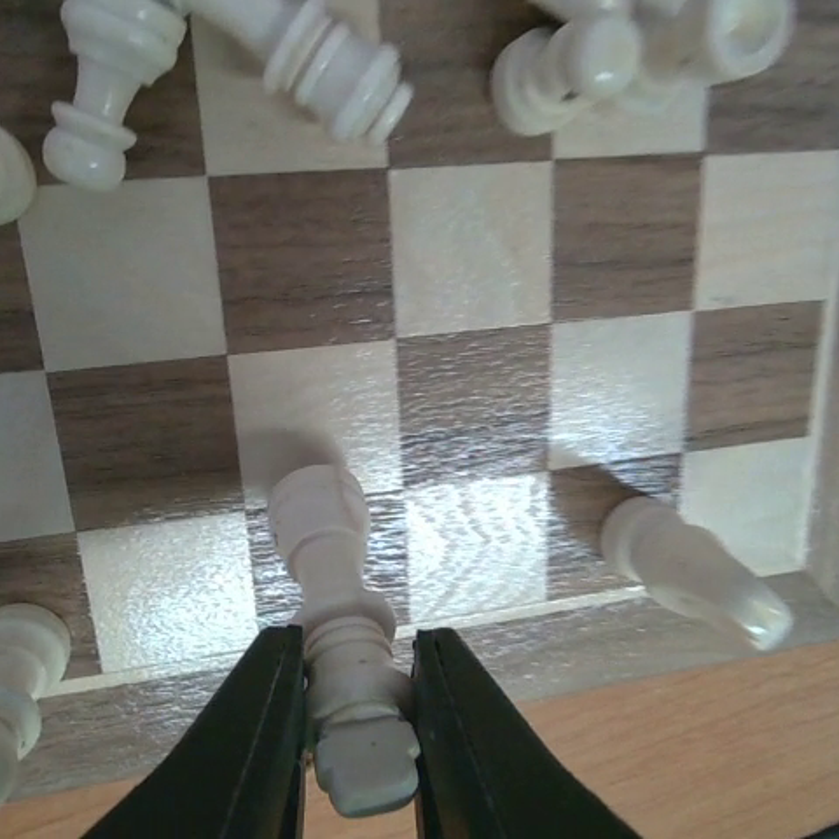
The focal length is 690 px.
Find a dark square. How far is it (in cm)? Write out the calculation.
Pixel: (144, 429)
Edges: (62, 452), (232, 433)
Size in the image = √((232 - 62)² + (452 - 433)²) = 171 px
Physical size ≈ 3.0 cm
Depth = focal length × physical size / size in the image = 690 × 3.0 / 171 = 12.1 cm
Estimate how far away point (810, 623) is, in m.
0.162
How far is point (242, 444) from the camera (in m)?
0.125
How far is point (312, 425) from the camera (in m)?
0.127
